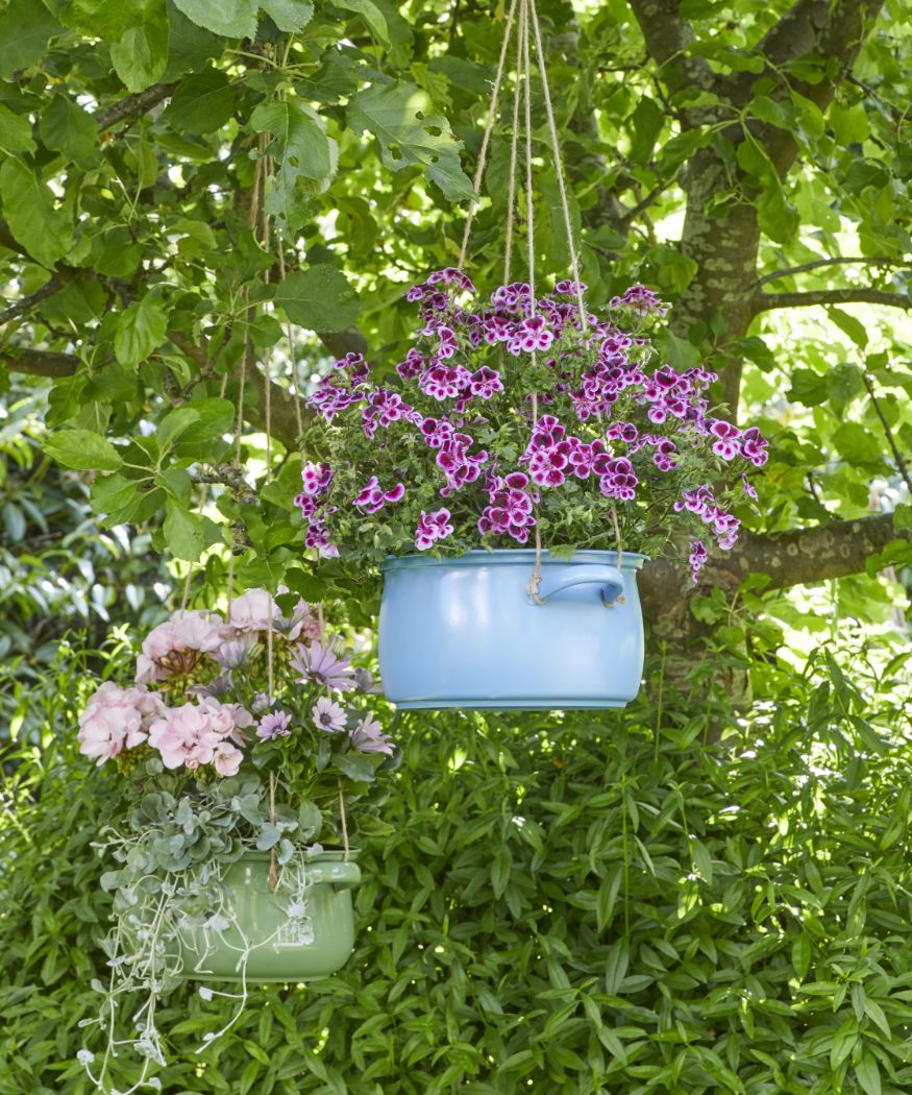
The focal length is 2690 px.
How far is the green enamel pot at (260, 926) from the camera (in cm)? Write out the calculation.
Edge pixels: (180, 934), (355, 934)
Real size: about 16.1 cm
Size in pixels = 355 - 180 = 175 px
Depth = focal length * real size / size in pixels = 2690 * 16.1 / 175 = 247.5 cm
